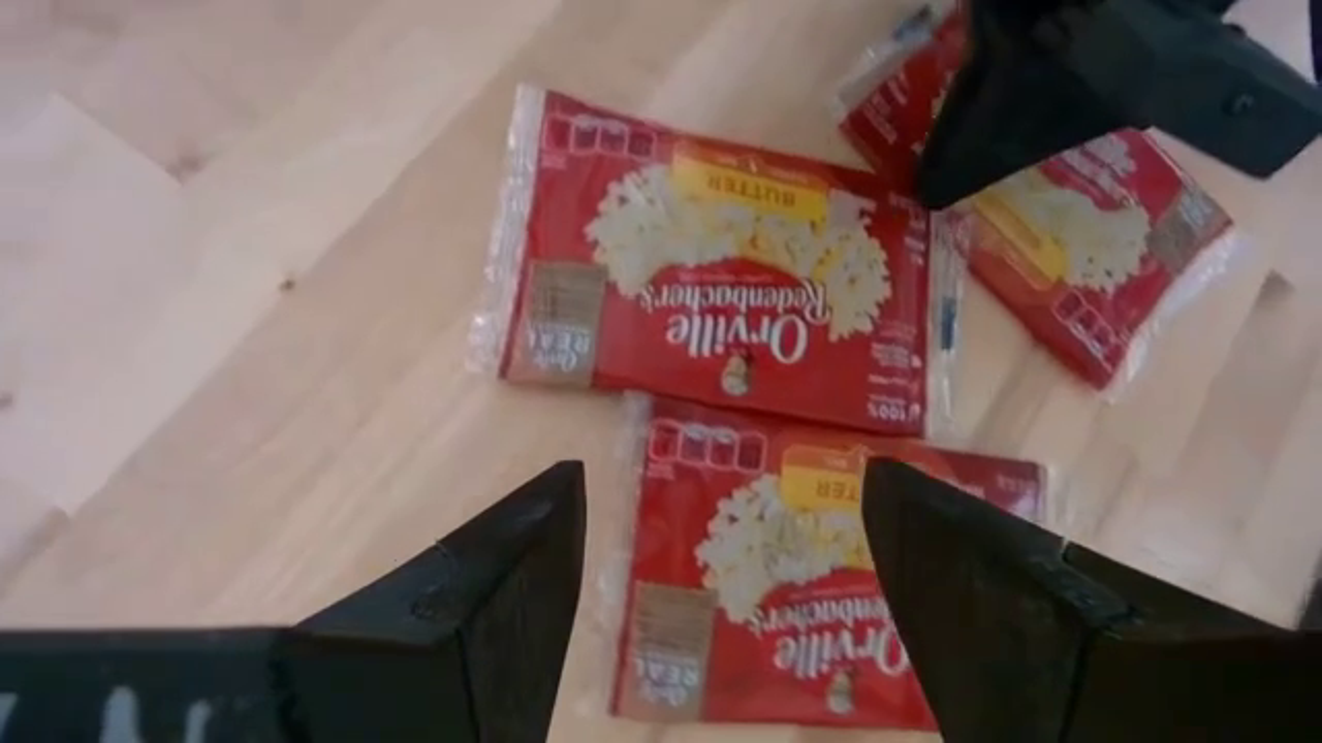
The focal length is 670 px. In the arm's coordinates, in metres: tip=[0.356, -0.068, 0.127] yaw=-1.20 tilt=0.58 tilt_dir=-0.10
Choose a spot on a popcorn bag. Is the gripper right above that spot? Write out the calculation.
Popcorn bag: at (709, 271)
Going straight down, the gripper lands at: (591, 489)
Offset right in the image ≈ 0.040 m
Offset up in the image ≈ 0.079 m
Image right, in the arm's axes = (cos(yaw), sin(yaw)) = (cos(-1.20), sin(-1.20)) = (0.362, -0.932)
Image up, in the arm's axes = (-sin(yaw), cos(yaw)) = (0.932, 0.362)
Move = offset right × image right + offset up × image up = 0.040 × (0.362, -0.932) + 0.079 × (0.932, 0.362) = (0.088, -0.009) m
Target = tip + move = (0.356, -0.068) + (0.088, -0.009) = (0.444, -0.077) m
Length of the move = √(0.088² + (-0.009)²) = 0.088 m
Lined up (within 0.02 m)? 0.088 ≥ 0.02, so no
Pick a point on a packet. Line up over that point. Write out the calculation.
Packet: at (1104, 244)
Going straight down, the gripper lands at: (591, 489)
Offset right in the image ≈ 0.221 m
Offset up in the image ≈ 0.104 m
Image right, in the arm's axes = (cos(yaw), sin(yaw)) = (cos(-1.20), sin(-1.20)) = (0.362, -0.932)
Image up, in the arm's axes = (-sin(yaw), cos(yaw)) = (0.932, 0.362)
Move = offset right × image right + offset up × image up = 0.221 × (0.362, -0.932) + 0.104 × (0.932, 0.362) = (0.177, -0.168) m
Target = tip + move = (0.356, -0.068) + (0.177, -0.168) = (0.533, -0.236) m
Length of the move = √(0.177² + (-0.168)²) = 0.244 m
Lined up before the move (within 0.02 m)? 0.244 ≥ 0.02, so no
